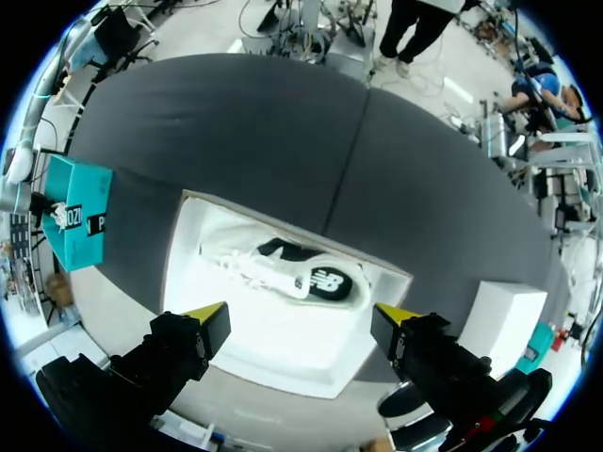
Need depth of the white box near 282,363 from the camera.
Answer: Estimated at 371 millimetres.
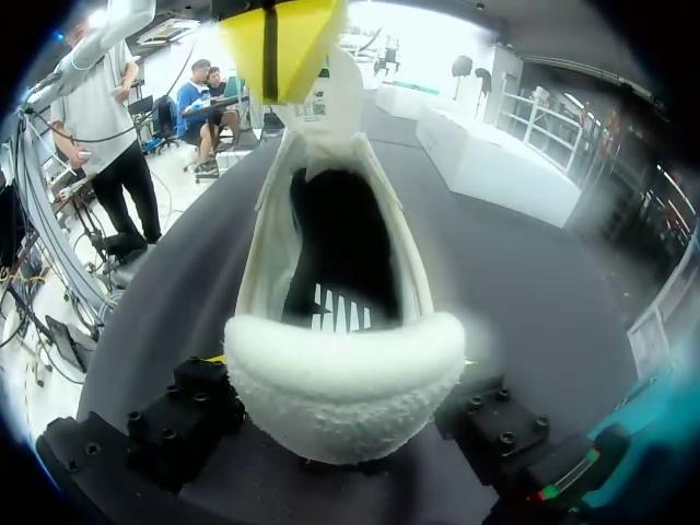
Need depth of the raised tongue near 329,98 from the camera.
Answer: Estimated at 118 millimetres.
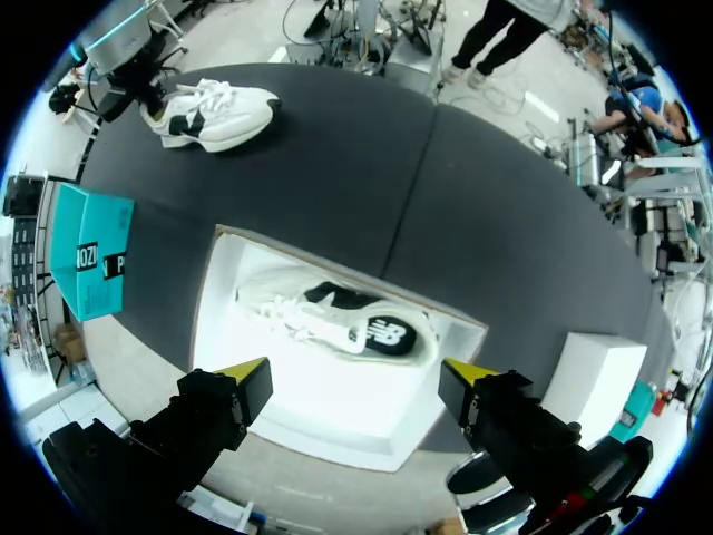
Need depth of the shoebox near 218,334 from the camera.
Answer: Estimated at 353 millimetres.
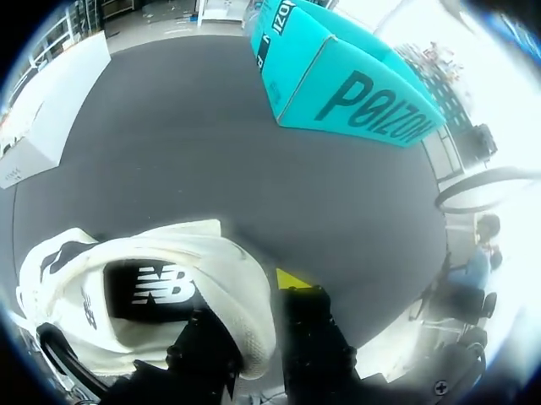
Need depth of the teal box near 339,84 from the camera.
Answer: Estimated at 164 millimetres.
